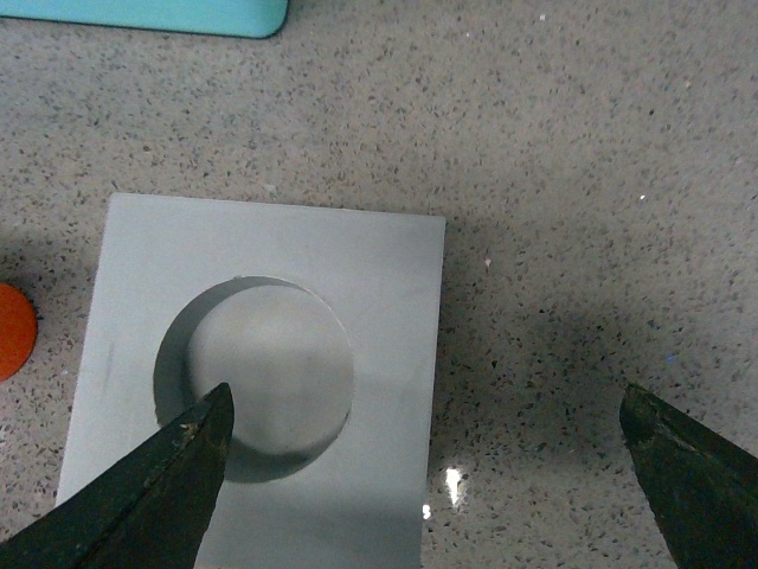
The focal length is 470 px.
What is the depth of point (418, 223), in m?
0.12
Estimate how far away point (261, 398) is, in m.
0.12
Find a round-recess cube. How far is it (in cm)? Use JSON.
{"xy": [379, 298], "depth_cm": 11.7}
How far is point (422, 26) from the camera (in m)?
0.21
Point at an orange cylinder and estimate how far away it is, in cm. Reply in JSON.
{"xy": [13, 333], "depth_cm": 18.9}
